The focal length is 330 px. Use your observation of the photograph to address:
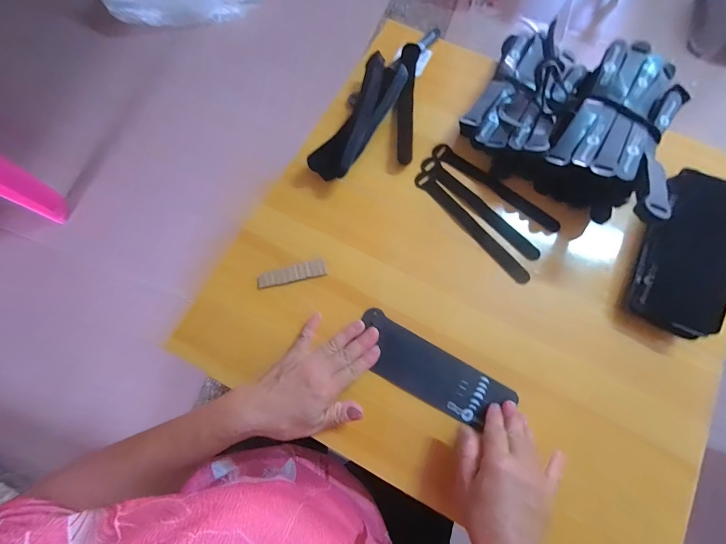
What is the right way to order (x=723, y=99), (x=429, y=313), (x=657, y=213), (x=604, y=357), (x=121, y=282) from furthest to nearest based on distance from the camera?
(x=121, y=282) > (x=723, y=99) > (x=429, y=313) > (x=604, y=357) > (x=657, y=213)

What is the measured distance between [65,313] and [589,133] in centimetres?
153.1

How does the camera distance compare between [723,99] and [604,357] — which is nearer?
[604,357]

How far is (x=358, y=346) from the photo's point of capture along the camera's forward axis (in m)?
0.381

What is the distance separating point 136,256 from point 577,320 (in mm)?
1590

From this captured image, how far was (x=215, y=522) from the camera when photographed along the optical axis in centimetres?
23.3

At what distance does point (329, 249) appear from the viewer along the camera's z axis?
47.5 centimetres

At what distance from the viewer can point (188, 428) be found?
0.319m

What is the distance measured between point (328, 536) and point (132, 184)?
1.628 metres

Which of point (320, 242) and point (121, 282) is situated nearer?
point (320, 242)

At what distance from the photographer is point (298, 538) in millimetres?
247

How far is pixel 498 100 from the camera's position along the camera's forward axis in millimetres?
445

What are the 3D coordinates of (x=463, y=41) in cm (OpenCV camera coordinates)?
(33.7, -77.3, 111.5)

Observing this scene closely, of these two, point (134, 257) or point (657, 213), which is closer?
point (657, 213)

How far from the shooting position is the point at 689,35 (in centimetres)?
119.8

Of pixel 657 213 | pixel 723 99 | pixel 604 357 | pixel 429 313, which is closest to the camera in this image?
pixel 657 213

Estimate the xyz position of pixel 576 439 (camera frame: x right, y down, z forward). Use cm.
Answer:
(27.8, 21.8, 43.2)

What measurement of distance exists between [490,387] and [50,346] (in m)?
1.424

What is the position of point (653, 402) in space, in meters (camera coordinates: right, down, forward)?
(0.335, 0.151, 0.384)

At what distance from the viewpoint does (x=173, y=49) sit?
1.338 meters

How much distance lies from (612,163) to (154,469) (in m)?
0.565

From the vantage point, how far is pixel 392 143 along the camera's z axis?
463 mm

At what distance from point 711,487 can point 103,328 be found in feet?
6.391
